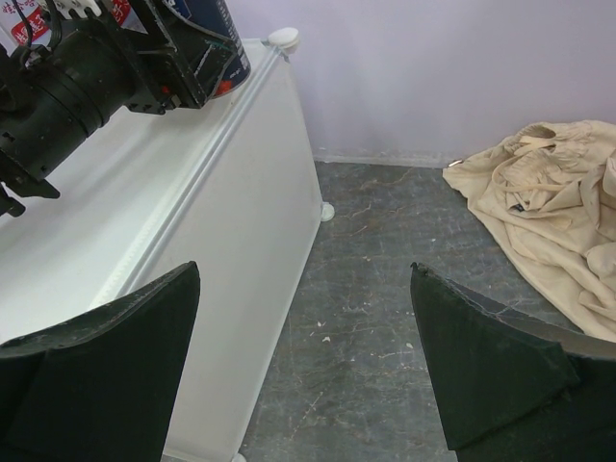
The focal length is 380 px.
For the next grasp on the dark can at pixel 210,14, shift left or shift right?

Left!

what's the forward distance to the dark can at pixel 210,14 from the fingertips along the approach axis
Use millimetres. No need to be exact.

Roughly 266mm.

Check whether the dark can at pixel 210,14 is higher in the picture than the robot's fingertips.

Yes.

